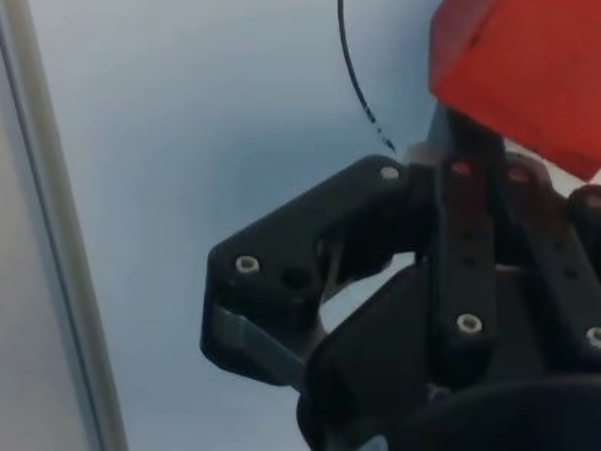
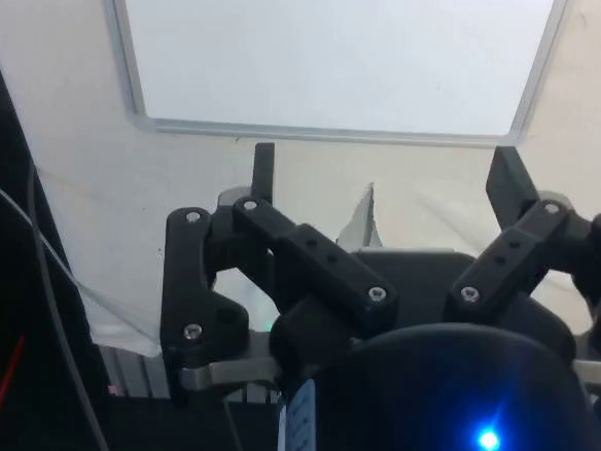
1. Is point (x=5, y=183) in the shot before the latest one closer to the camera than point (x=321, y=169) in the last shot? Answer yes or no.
Yes
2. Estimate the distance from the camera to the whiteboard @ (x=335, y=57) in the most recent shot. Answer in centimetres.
Approximately 57.8 cm
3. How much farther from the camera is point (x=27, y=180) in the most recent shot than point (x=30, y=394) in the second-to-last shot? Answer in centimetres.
31.9 cm
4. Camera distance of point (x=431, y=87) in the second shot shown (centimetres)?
Approximately 60.0 cm
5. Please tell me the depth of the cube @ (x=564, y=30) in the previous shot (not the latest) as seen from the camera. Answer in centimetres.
Approximately 19.2 cm
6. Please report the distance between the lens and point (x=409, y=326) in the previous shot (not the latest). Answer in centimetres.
Approximately 15.0 cm
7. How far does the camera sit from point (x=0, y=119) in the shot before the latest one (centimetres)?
Approximately 30.9 cm
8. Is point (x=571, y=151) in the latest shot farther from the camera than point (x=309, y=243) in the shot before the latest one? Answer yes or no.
Yes
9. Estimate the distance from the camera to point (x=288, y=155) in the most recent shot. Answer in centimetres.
Approximately 66.3 cm
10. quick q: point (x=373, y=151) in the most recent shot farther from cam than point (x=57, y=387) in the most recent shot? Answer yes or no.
No
